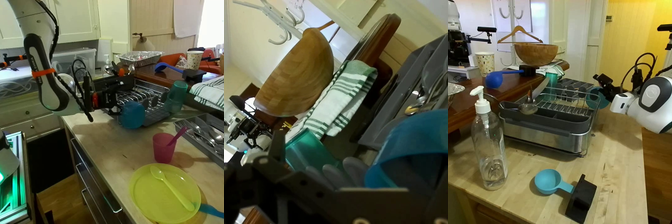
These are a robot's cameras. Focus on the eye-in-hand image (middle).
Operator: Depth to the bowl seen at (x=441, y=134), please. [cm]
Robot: 15.7 cm
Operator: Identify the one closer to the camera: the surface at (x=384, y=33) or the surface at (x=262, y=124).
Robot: The surface at (x=384, y=33)
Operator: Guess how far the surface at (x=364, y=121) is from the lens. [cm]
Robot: 62.5 cm
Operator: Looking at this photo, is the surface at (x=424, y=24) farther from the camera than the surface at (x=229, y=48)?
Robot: No
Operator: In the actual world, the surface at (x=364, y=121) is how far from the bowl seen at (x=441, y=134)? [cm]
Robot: 46.8 cm
